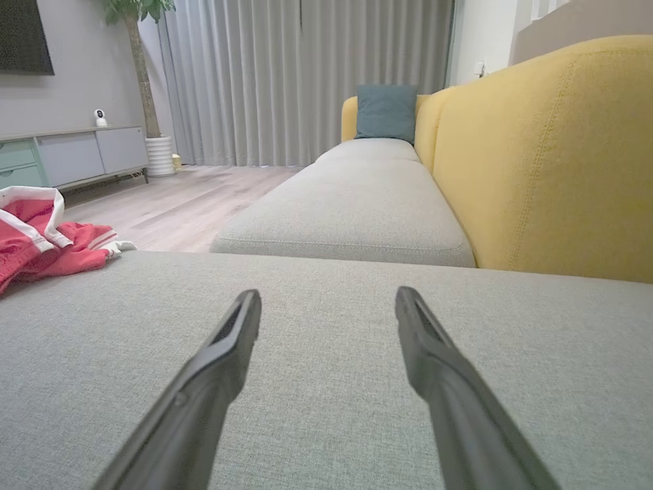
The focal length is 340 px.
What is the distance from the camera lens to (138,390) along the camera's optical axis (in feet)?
0.807

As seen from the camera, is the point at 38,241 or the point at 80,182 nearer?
the point at 38,241

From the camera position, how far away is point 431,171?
1.621 m

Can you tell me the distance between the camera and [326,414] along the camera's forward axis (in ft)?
0.731

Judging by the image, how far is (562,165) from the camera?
0.500 meters

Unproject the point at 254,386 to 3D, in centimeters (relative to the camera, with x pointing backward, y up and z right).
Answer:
(-24.6, -10.8, -5.5)

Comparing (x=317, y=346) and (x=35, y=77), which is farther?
(x=35, y=77)

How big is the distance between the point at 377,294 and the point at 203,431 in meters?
0.319

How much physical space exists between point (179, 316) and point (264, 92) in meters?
3.828

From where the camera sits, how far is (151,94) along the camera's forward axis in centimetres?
332.6

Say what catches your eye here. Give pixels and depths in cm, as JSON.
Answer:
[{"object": "low cabinet", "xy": [17, 164], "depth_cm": 195.9}]

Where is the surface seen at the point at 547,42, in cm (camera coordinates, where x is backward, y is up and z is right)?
(-123.4, 72.7, 79.5)

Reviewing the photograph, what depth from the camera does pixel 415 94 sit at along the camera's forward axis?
8.885 ft

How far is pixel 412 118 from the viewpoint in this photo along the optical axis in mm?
2678

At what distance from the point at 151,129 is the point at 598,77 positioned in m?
3.716

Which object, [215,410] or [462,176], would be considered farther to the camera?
[462,176]

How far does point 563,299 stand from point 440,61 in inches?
142.83

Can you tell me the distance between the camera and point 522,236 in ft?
1.837
